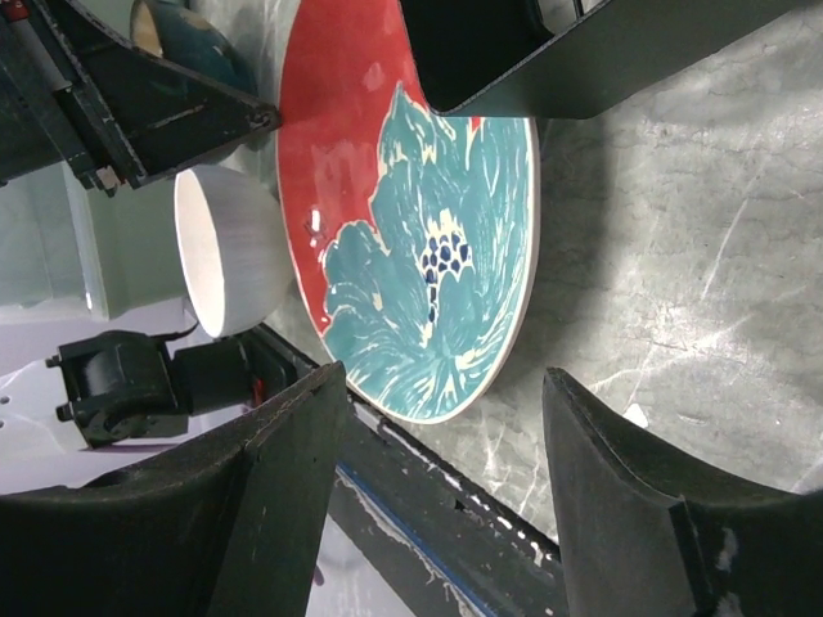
If I add a logo on one half, which half keeps it off the part of the white bowl near (232, 237), left or right?
right
Reading the photo right to left like a line of Arabic text, do you come to the white bowl near (232, 237) after or before the photo's centre?
after
